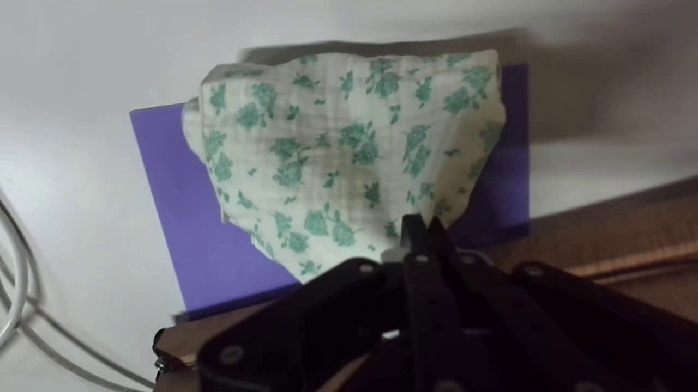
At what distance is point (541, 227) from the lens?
24.9 cm

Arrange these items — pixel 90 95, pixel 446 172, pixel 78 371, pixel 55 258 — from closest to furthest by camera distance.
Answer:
1. pixel 446 172
2. pixel 90 95
3. pixel 55 258
4. pixel 78 371

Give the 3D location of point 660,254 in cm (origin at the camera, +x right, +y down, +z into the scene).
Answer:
(15.0, 2.8, 19.5)

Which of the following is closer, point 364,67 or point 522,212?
point 364,67

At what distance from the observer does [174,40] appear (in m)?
0.257

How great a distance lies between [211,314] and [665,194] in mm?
321

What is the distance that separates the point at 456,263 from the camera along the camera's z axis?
0.414 ft

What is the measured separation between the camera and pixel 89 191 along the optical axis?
0.309 meters

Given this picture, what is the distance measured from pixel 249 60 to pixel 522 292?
0.216 metres

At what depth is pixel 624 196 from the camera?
23.5 centimetres

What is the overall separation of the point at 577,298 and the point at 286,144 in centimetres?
15.2

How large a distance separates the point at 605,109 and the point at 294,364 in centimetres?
22.2

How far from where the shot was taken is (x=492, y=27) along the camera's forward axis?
0.220 m

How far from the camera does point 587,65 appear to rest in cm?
21.8

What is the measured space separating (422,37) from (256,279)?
0.671 feet

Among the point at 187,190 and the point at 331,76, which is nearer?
the point at 331,76

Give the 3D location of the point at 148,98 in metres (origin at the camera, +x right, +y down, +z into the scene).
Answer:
(-0.139, -0.068, 0.274)

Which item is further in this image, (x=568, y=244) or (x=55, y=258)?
(x=55, y=258)

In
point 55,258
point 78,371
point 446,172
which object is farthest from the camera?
point 78,371

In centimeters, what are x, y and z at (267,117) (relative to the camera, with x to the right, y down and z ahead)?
(-4.5, -4.3, 21.2)

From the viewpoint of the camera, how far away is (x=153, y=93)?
272mm

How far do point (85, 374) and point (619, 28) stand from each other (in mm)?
487

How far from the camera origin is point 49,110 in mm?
292
